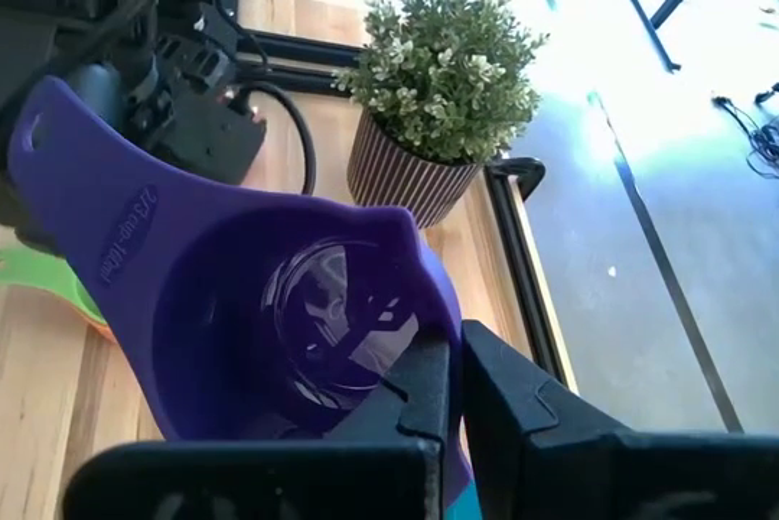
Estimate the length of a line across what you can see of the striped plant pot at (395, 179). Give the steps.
Real size: about 11.9 cm
Edge pixels: (350, 152), (454, 201)
Size in pixels = sqrt((454 - 350)^2 + (201 - 152)^2) = 115 px
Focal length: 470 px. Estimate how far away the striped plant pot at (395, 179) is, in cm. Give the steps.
Distance = focal length * real size / size in pixels = 470 * 11.9 / 115 = 48.6 cm
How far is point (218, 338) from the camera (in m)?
0.125
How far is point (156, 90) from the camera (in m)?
0.263
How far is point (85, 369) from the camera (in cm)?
36.1
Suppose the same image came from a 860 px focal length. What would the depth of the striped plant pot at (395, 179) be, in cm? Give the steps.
Distance = focal length * real size / size in pixels = 860 * 11.9 / 115 = 89.0 cm
